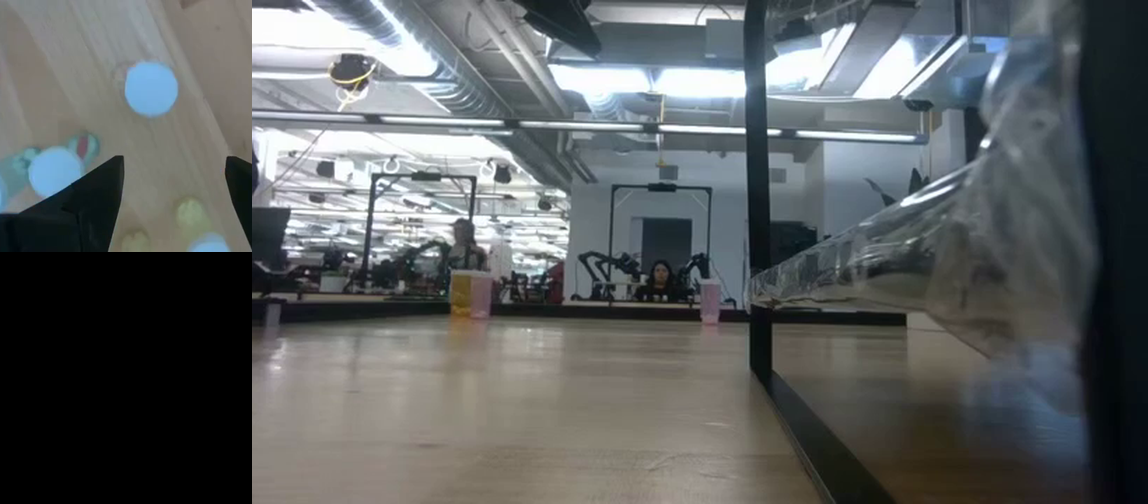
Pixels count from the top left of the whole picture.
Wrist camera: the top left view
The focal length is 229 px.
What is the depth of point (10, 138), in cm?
17.6
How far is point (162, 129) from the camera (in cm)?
18.1
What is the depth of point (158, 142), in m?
0.18
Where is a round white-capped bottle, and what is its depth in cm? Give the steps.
Position in the image: (152, 89)
Opposite edges: (151, 61), (151, 117)
Span in pixels = 117 - 61 = 56 px
Real span ≈ 2.6 cm
Depth = focal length × real span / span in pixels = 229 × 2.6 / 56 = 10.6 cm
